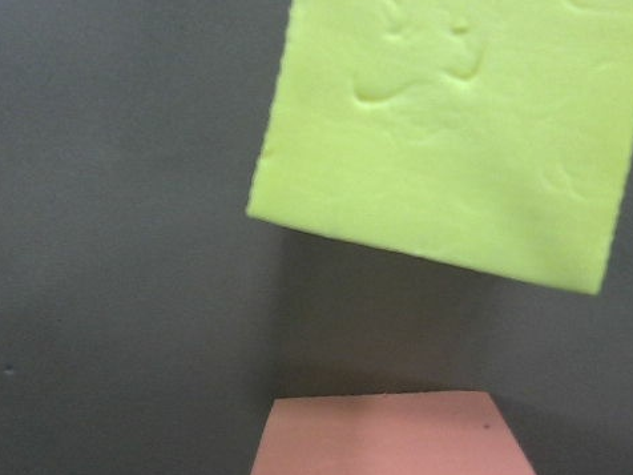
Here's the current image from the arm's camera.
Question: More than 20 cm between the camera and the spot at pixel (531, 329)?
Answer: no

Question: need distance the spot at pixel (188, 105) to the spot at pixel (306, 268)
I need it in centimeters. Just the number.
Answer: 5.3

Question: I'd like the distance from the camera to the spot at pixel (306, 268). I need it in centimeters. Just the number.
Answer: 16.7

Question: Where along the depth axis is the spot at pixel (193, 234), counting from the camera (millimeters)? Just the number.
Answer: 168

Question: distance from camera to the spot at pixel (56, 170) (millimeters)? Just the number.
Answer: 169

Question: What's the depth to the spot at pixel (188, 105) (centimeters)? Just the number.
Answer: 16.4

